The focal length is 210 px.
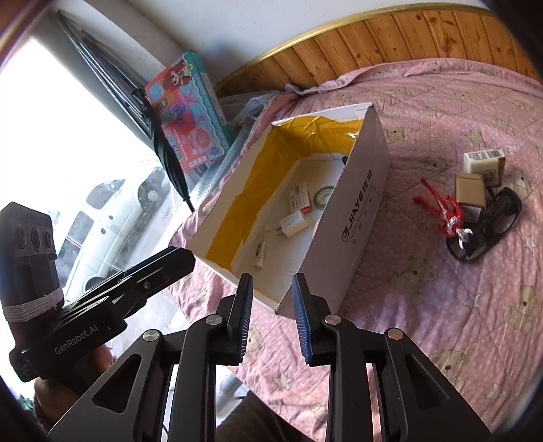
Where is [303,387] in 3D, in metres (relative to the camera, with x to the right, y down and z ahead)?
(0.045, 0.208, 0.206)

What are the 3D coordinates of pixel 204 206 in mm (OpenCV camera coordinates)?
(-193, -57, 600)

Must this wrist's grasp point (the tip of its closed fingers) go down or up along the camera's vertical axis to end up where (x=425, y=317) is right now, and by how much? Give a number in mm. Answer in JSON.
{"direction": "down", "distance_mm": 69}

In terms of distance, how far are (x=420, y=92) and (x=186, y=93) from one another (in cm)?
81.1

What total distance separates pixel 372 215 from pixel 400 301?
0.125 meters

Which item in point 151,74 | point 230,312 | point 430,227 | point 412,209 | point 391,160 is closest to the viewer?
point 230,312

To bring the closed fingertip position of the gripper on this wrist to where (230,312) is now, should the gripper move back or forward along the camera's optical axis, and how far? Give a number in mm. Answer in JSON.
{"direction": "back", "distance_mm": 44}

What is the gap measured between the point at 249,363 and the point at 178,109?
893 mm

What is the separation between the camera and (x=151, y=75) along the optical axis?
72.7 cm

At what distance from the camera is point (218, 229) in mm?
366

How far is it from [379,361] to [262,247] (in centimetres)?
33.4

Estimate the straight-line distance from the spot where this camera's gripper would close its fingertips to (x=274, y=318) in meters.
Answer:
0.200

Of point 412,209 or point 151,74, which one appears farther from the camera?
point 151,74

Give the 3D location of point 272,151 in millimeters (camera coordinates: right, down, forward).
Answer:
(6, -154, 419)

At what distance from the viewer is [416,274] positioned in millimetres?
206

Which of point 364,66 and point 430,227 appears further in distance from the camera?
point 364,66

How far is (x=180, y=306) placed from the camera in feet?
1.509

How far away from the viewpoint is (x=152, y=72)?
2.318 feet

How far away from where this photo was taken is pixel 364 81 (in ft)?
1.599

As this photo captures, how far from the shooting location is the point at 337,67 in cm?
51.8

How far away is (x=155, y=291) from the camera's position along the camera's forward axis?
11.7 cm

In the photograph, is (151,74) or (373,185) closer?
(373,185)

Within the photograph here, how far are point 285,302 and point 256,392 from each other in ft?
0.650

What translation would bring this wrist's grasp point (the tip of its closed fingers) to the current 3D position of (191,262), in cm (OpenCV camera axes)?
(-5.4, -1.1, 0.6)

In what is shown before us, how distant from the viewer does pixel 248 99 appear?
28.15 inches

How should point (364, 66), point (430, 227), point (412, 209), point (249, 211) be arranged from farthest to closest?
1. point (364, 66)
2. point (249, 211)
3. point (412, 209)
4. point (430, 227)

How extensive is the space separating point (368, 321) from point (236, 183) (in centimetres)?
31.3
